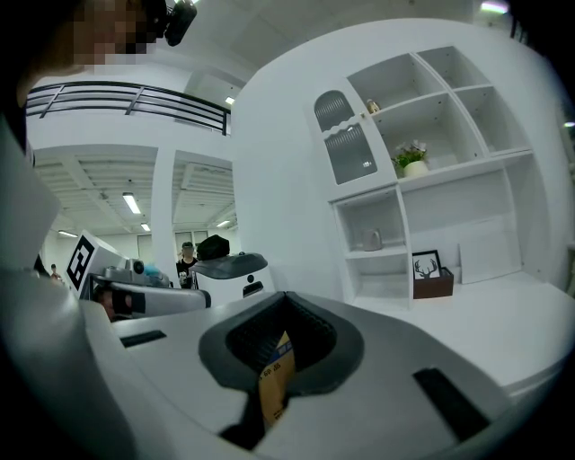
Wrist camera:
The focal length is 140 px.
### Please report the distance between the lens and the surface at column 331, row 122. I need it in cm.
Roughly 54.1cm.

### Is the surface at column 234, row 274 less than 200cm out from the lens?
Yes

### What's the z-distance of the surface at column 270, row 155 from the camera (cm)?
Its depth is about 120.7cm.

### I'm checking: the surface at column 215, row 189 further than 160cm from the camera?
Yes

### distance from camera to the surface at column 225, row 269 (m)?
0.764m.

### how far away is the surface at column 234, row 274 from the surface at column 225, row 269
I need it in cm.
Best guess: 6.9cm.

